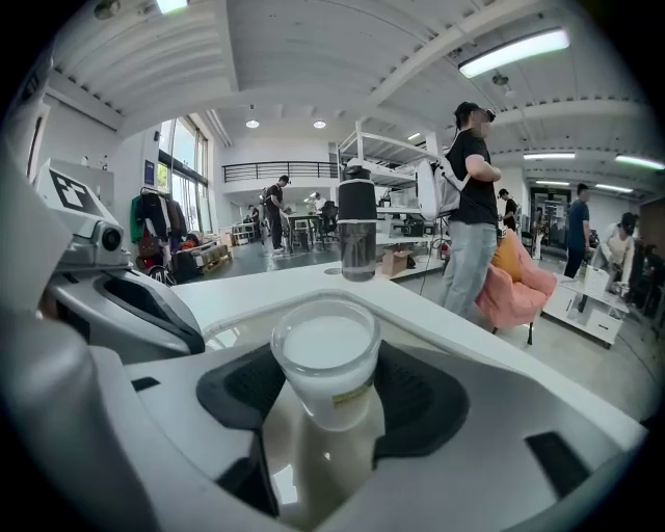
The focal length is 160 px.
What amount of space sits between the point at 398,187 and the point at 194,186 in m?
6.090

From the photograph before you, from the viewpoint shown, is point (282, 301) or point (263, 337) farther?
point (282, 301)

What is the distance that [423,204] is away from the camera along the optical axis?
931mm

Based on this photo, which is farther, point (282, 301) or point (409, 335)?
point (282, 301)

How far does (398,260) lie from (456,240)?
1.122 meters

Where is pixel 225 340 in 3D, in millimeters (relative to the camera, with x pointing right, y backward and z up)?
(-145, -178, -103)

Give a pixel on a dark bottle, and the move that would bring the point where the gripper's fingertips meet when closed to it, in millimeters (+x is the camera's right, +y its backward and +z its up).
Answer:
(356,234), offset (59, -225, 118)

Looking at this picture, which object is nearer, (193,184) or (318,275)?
(318,275)

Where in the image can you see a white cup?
(326,364)

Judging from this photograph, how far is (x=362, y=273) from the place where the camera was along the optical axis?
0.357 meters

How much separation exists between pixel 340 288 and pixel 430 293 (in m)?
1.891

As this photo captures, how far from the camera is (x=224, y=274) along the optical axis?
2.132 metres

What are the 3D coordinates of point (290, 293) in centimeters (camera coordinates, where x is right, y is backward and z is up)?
(-8.9, -32.3, -6.1)

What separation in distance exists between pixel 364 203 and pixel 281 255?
3.203 meters

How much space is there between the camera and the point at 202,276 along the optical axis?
6.516ft

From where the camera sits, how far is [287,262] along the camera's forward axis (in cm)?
275.5

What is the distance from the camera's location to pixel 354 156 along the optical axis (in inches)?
80.13

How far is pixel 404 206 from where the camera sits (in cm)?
211.5

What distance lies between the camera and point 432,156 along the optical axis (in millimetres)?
1792
